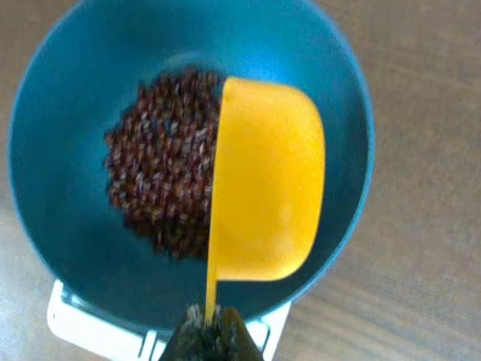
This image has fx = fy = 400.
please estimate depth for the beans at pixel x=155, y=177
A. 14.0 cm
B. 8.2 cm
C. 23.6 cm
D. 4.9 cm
C. 23.6 cm
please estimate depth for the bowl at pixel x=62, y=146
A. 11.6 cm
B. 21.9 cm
B. 21.9 cm
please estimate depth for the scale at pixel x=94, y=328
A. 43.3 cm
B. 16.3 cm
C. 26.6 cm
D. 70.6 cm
C. 26.6 cm
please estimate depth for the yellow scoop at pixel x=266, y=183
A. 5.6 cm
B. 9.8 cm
B. 9.8 cm
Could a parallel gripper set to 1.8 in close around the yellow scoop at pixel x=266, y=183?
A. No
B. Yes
B. Yes
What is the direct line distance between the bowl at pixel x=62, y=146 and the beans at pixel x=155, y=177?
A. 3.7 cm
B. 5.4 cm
B. 5.4 cm
